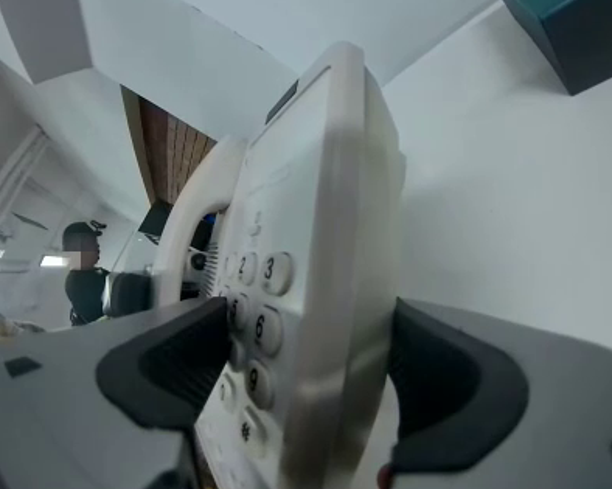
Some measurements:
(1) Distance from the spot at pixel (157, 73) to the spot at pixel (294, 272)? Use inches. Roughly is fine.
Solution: 26
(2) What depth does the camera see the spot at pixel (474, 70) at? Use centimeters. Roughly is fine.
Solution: 17
